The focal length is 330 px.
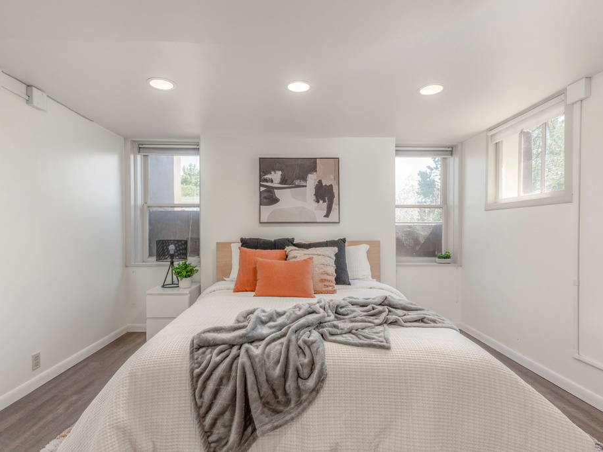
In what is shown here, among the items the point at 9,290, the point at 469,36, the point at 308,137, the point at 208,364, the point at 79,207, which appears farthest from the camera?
the point at 308,137

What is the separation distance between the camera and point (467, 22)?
164 centimetres

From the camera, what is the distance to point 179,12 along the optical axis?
5.06ft

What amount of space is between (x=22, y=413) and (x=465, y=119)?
4.14 meters

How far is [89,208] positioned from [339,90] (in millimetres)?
2510

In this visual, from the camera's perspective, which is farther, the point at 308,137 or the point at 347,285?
the point at 308,137

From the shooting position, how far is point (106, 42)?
5.82 feet

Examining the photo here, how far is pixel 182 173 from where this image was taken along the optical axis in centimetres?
392

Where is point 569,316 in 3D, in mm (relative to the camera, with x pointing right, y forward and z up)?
(1981, 2479, -667)

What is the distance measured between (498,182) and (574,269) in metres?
1.30

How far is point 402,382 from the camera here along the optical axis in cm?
147

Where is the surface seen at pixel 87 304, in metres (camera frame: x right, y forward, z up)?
(-2.01, 3.06, -0.74)

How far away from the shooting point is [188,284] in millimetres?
3430

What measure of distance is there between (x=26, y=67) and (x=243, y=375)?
232cm

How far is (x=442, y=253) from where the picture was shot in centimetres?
413

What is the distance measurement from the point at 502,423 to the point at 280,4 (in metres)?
2.07

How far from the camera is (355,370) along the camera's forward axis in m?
1.50

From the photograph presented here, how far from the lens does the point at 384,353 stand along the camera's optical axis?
155cm

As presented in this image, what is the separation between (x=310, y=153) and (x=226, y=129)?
0.98 meters

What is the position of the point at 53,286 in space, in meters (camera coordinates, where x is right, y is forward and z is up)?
(-1.99, 2.61, -0.49)

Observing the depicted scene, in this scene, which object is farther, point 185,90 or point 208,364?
point 185,90

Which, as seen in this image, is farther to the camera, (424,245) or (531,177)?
(424,245)

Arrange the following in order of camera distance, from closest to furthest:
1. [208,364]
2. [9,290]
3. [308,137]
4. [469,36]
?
1. [208,364]
2. [469,36]
3. [9,290]
4. [308,137]
